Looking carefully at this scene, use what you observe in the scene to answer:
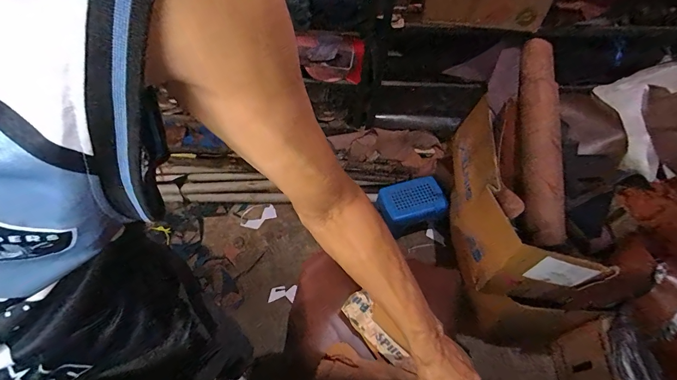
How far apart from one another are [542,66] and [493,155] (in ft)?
1.143

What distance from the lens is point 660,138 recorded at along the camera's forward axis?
1.050m

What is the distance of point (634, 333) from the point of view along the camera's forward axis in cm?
82.7

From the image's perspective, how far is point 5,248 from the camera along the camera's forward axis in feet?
0.625

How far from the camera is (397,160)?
4.842ft

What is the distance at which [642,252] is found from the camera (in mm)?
863

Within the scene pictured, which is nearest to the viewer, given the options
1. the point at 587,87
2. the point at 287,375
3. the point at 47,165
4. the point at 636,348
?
the point at 47,165

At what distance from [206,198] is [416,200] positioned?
91.4cm

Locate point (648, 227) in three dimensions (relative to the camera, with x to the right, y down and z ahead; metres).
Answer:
(0.861, 0.105, 0.924)

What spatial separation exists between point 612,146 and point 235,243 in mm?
1426

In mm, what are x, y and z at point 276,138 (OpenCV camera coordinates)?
(-42, -35, 225)

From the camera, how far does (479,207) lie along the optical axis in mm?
1038

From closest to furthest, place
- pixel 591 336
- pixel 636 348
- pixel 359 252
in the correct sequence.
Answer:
1. pixel 359 252
2. pixel 636 348
3. pixel 591 336

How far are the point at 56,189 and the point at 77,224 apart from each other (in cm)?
3.6

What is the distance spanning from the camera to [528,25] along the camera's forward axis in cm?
102.3

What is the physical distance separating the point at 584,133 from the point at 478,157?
417 mm

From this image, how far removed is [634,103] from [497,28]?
1.675ft

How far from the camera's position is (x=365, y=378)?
549mm

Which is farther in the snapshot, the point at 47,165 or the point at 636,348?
the point at 636,348

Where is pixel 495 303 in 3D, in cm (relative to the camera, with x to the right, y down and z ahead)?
(55.9, 40.4, 118.3)

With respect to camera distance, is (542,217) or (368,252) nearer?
(368,252)

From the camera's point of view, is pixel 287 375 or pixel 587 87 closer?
pixel 287 375

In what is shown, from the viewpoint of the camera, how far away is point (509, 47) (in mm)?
1122
